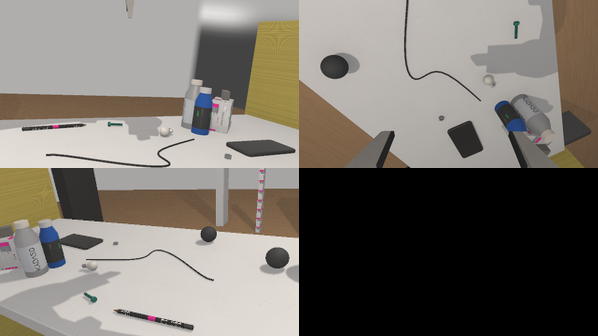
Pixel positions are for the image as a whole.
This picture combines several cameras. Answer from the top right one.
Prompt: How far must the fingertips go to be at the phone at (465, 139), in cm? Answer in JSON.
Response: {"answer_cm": 41.2}

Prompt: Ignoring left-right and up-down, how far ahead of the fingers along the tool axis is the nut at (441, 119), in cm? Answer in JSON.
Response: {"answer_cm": 27.1}

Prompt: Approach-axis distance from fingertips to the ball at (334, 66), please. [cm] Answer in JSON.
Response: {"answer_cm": 16.8}

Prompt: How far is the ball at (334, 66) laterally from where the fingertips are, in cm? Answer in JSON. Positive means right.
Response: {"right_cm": -19.5}

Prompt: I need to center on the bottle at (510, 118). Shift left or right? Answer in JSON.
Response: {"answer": "right"}

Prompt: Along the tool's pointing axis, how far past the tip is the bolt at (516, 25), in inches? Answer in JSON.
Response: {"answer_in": 10.6}

